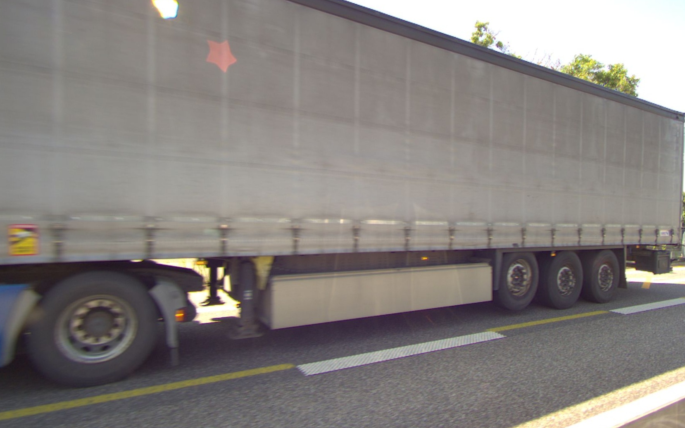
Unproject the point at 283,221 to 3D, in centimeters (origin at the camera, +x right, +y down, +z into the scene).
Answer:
(-65, 8, 447)

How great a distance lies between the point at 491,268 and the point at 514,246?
83cm

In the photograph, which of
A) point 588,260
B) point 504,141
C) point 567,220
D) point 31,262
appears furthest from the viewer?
point 588,260

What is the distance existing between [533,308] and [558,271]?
861mm

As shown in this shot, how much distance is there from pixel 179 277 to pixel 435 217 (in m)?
3.28

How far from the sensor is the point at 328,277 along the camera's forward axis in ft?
16.7

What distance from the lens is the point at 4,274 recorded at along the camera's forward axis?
146 inches

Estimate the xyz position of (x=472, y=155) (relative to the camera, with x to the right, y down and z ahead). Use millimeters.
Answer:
(1902, -830, 5929)

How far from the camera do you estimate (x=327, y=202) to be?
4.74 m

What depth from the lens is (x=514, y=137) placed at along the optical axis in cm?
644

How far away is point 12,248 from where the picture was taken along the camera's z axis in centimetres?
334

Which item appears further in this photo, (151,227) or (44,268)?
(44,268)

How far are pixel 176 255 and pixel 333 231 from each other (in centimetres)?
171

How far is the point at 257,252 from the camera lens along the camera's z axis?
4314 mm

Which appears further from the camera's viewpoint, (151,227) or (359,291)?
(359,291)

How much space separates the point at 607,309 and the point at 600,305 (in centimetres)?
25

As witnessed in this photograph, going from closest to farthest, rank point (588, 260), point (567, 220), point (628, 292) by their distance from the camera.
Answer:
1. point (567, 220)
2. point (588, 260)
3. point (628, 292)

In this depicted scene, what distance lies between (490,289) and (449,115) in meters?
2.66

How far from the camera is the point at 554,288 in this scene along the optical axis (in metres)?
7.04

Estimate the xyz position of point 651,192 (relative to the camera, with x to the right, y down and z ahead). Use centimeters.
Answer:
(672, -44, 861)

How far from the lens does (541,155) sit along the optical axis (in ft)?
22.1

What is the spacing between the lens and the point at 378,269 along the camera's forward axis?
5220 mm

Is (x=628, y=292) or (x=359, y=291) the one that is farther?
(x=628, y=292)
